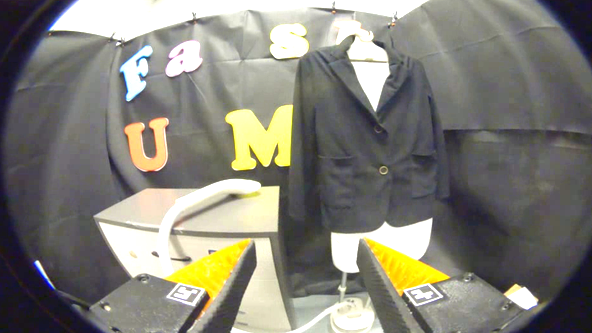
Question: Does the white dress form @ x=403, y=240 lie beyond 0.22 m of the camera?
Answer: yes

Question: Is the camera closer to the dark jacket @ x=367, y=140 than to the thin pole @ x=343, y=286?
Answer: yes

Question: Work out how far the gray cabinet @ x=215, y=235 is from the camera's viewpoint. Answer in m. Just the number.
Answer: 0.373

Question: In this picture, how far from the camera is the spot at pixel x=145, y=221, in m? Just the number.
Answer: 0.384

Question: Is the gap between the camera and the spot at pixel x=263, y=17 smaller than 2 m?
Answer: yes

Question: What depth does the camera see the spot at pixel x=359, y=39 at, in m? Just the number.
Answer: 0.527

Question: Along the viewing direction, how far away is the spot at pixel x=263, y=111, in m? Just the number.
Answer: 0.919

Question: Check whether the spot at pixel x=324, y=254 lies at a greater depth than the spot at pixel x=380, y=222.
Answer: yes

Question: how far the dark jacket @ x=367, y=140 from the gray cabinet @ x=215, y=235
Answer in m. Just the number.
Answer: 0.465

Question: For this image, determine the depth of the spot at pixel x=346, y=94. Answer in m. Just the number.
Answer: 0.523

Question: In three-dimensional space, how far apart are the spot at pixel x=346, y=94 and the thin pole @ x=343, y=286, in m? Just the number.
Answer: 0.870

